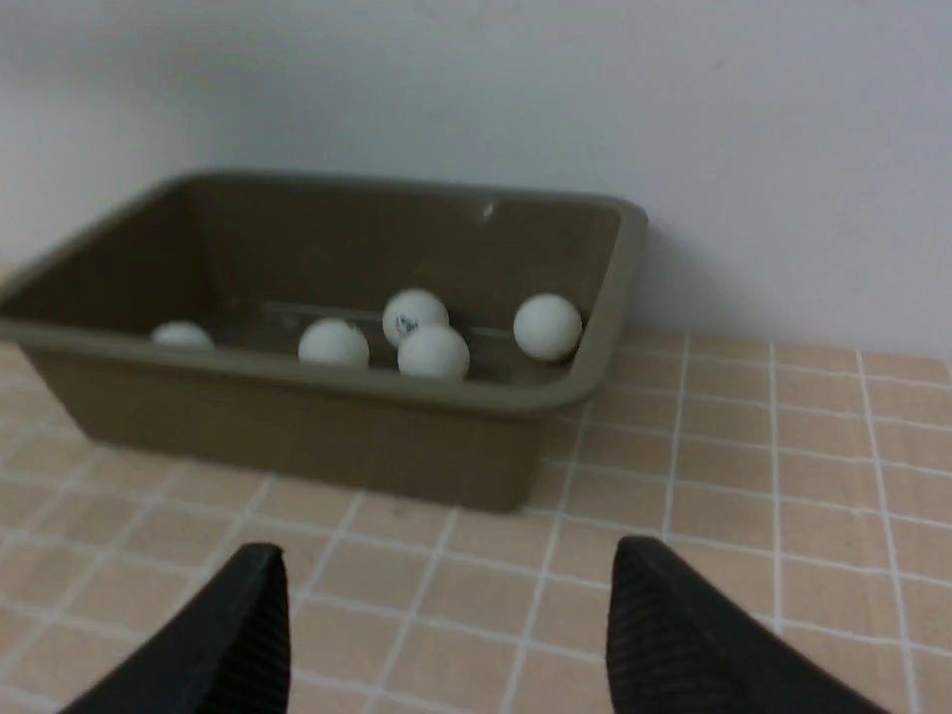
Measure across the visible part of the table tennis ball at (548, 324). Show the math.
True size ~ 3.9 cm
Edge pixels: (532, 357), (562, 297)
Size in the image = sqrt((562 - 532)**2 + (357 - 297)**2) = 67 px
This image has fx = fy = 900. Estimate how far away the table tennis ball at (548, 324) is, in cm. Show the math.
Depth = focal length * true size / size in the image = 900 * 3.9 / 67 = 52.4 cm
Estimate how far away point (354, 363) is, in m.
0.507
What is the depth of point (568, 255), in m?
0.530
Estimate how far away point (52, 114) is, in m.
0.611
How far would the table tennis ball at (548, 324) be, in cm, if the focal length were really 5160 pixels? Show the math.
Depth = focal length * true size / size in the image = 5160 * 3.9 / 67 = 300.4 cm
